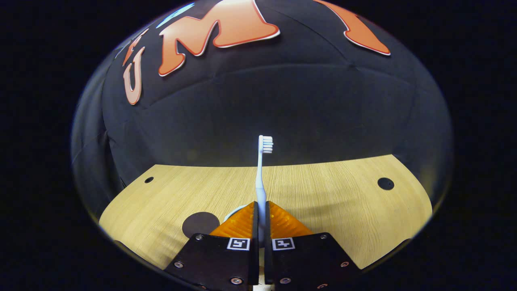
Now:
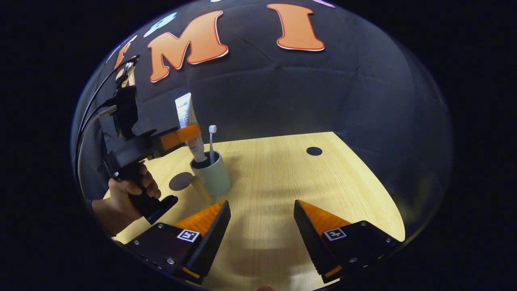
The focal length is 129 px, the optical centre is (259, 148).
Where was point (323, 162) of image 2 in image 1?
[399, 200]
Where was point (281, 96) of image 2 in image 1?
[353, 106]
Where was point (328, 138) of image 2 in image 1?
[393, 165]
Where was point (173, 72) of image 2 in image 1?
[190, 61]
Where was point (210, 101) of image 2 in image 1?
[247, 105]
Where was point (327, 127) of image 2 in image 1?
[388, 149]
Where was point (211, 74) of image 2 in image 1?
[251, 63]
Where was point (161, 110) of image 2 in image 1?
[175, 115]
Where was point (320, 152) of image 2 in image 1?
[392, 185]
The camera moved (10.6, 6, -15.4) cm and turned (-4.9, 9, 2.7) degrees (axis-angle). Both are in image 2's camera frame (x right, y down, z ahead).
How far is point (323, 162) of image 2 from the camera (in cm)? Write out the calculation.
Same point in image 1: (399, 200)
Lens distortion: too large to triangulate
Depth ≈ 34.7 cm
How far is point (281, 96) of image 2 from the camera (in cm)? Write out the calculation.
Same point in image 1: (353, 106)
Lens distortion: too large to triangulate
Depth ≈ 41.5 cm
